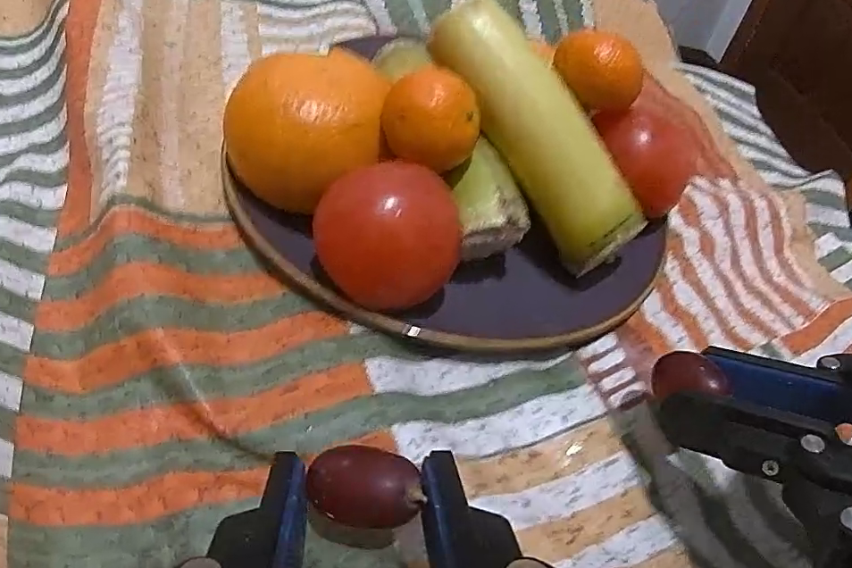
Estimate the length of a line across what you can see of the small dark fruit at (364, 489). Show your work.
Physical span ≈ 1.8 cm
Opposite edges: (362, 527), (368, 445)
Span in pixels = sqrt((368 - 362)^2 + (527 - 445)^2) = 82 px
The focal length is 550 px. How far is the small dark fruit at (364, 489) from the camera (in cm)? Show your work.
Distance = focal length * physical span / span in pixels = 550 * 1.8 / 82 = 12.1 cm
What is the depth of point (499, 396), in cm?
16.9
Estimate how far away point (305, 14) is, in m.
0.306
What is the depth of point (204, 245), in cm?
18.6
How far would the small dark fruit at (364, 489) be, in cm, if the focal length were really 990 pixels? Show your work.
Distance = focal length * physical span / span in pixels = 990 * 1.8 / 82 = 21.7 cm
